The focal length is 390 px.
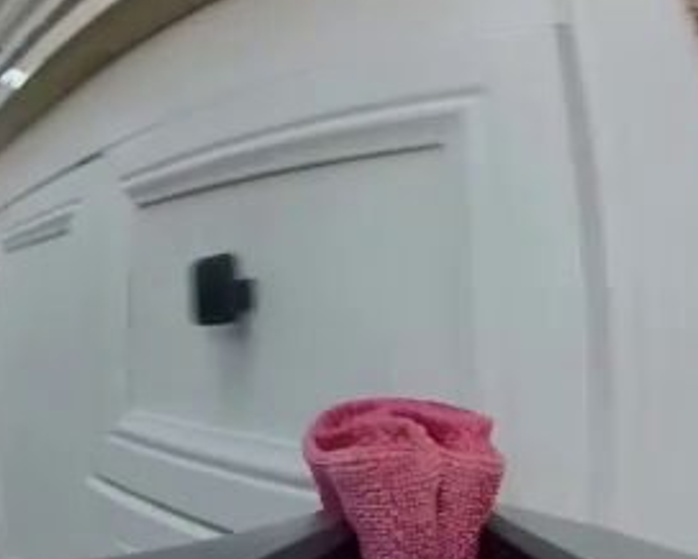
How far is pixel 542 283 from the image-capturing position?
11.8cm

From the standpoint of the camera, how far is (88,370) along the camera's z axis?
0.807 ft

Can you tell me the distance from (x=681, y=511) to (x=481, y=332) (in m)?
0.092

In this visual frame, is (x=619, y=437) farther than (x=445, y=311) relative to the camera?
No

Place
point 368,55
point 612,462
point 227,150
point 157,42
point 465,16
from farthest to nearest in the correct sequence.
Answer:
point 157,42
point 227,150
point 368,55
point 465,16
point 612,462

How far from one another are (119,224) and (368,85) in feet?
0.599

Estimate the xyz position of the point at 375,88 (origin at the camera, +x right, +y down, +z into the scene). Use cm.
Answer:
(1.0, -8.5, 16.6)

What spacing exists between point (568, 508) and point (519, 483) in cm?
1.9

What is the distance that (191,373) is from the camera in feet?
0.647

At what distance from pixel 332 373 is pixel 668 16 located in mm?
200

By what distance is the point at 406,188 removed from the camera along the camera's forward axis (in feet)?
0.498

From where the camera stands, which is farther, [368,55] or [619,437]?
[368,55]

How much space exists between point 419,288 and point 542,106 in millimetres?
84

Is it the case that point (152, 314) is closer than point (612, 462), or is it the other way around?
point (612, 462)

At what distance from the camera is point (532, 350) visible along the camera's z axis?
11.6 centimetres

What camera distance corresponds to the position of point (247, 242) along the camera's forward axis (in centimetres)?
18.9

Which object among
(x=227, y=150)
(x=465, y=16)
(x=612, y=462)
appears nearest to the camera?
(x=612, y=462)

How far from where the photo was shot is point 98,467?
23.3 cm

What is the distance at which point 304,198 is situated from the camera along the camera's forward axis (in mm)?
176

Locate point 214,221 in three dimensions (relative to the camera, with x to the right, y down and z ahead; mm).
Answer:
(-70, -30, 203)

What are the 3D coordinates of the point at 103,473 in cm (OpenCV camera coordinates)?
(-16.9, 12.3, 22.9)

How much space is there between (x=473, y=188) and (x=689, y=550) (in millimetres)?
149

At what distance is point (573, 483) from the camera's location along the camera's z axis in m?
0.100
